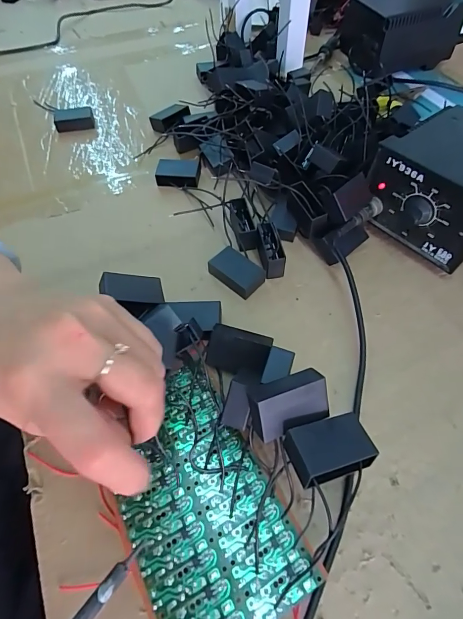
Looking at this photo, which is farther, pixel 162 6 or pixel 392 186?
pixel 162 6

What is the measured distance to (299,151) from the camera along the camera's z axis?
0.373m

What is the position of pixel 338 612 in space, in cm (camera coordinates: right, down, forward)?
(6.2, 17.3, 23.0)

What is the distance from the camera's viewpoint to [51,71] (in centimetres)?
56.9

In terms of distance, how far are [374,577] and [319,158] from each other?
12.89 inches

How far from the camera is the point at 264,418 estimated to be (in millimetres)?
230

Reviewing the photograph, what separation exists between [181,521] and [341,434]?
113mm

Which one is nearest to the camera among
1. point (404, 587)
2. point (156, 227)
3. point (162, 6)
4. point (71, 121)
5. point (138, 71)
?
point (404, 587)

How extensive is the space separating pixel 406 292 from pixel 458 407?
0.353ft

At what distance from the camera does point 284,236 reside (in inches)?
14.69

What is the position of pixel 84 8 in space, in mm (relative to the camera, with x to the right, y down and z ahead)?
(-304, -623, 717)

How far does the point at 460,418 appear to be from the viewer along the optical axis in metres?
0.282

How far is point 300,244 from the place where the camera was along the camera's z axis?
1.235 feet

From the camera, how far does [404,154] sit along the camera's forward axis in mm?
304

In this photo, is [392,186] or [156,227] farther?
[156,227]

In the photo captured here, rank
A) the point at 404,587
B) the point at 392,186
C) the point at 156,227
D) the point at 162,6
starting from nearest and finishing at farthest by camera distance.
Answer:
the point at 404,587, the point at 392,186, the point at 156,227, the point at 162,6

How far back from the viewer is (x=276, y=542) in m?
0.238

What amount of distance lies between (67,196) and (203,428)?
0.989ft

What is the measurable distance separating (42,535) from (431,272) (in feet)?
1.233

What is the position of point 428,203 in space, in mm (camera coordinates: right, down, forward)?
(174, -95, 314)

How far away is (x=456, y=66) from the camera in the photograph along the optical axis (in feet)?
1.840

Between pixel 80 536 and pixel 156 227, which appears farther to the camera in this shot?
pixel 156 227

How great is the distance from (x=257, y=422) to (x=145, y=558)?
0.101 m
